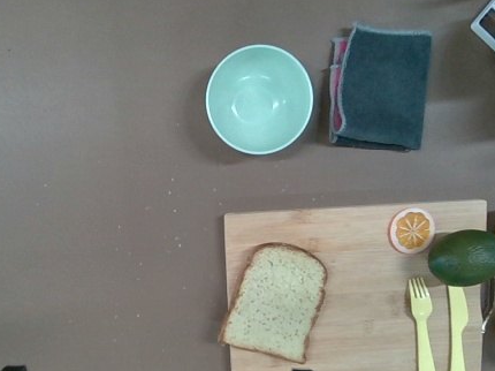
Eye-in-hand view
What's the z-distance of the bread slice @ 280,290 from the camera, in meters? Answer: 0.55 m
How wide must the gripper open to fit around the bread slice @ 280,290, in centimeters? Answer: 11 cm
